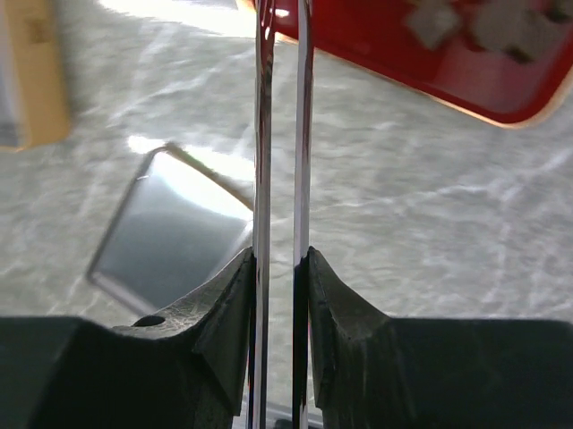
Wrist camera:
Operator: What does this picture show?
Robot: It shows a close view of a two-fingered gripper above a grey marbled surface with a red tray-like object and a few other items around it.
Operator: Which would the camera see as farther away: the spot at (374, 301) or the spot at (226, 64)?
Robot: the spot at (374, 301)
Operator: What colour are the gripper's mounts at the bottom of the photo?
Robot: Black
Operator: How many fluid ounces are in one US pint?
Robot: 16 fluid ounces
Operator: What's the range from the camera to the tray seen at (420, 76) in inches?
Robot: 10.6 in
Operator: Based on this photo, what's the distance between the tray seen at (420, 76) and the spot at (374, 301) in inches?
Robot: 8.5 in
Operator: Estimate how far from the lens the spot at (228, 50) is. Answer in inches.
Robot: 11.2 in
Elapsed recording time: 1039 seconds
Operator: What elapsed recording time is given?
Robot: 1039 seconds
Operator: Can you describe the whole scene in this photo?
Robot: A gripper with dark mounts and two long, thin, shiny fingers points over a grey marbled surface. A glossy red tray-like object with some greyish pieces on it is at the top right, and a flat grey rectangular object with a dark edge lies to the left. Part of a tan or orange-yellow box-like object shows at the upper left edge.
